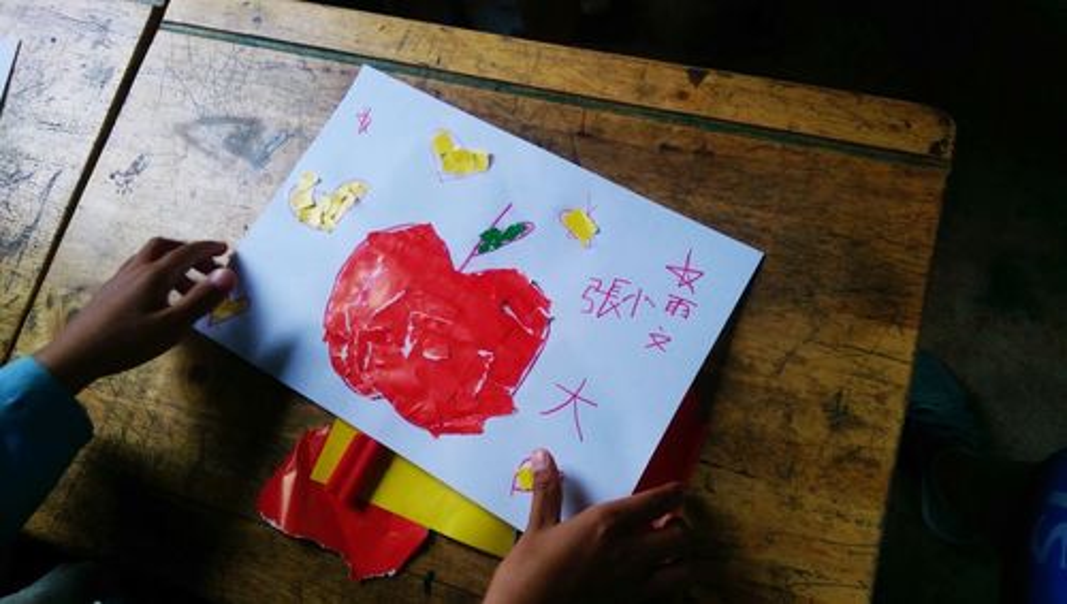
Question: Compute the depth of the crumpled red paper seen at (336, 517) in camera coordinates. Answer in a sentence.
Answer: Looking through the camera, the crumpled red paper seen at (336, 517) is about 69.6 cm away.

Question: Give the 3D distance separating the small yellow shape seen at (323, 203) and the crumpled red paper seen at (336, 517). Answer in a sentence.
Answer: The segment joining the small yellow shape seen at (323, 203) and the crumpled red paper seen at (336, 517) has a length of 22.4 cm.

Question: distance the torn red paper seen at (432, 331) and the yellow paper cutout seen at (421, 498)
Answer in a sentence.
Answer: distance from the torn red paper seen at (432, 331) to the yellow paper cutout seen at (421, 498) is roughly 11.2 cm

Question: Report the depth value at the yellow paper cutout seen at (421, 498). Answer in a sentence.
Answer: In this image, the depth of the yellow paper cutout seen at (421, 498) is roughly 69.3 cm.

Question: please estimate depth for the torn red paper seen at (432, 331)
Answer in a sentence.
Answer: Measured from the camera, the torn red paper seen at (432, 331) is 71.8 cm away.

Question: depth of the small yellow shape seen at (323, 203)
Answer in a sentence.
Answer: From where the picture was taken, the small yellow shape seen at (323, 203) is about 76.2 cm away.

